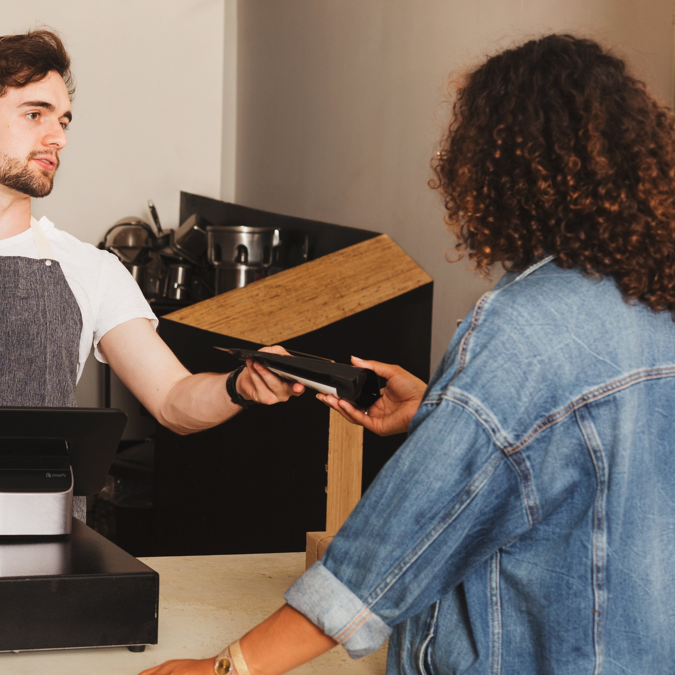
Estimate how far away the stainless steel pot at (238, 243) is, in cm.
370.3
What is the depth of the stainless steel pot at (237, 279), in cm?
371.7
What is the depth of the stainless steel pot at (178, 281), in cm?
407.0
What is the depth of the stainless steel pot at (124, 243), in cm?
464.5
